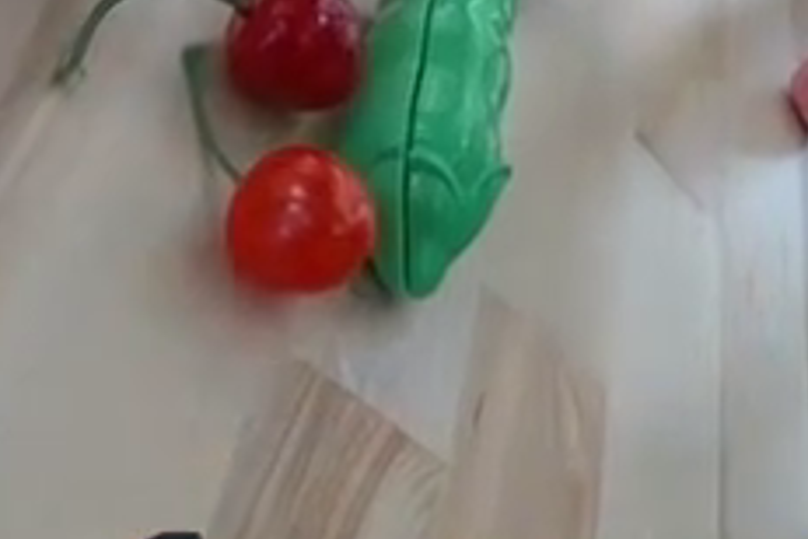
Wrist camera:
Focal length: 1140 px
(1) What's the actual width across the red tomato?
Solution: about 24 mm
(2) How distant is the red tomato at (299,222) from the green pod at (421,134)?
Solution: about 36 mm
